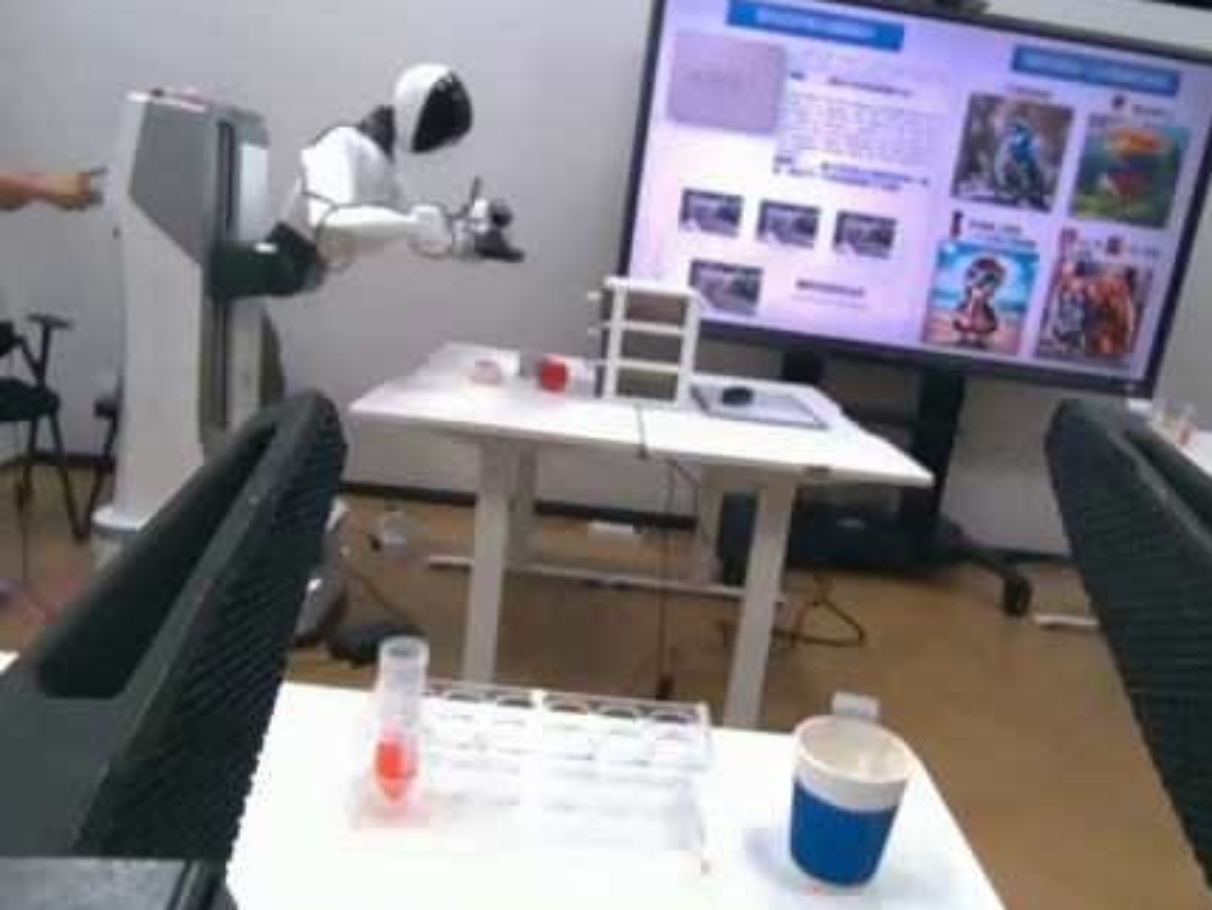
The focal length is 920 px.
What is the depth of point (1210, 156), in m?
3.010
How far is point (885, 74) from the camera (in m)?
2.967
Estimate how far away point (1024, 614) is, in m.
3.175
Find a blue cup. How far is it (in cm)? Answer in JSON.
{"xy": [854, 761], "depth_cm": 61.7}
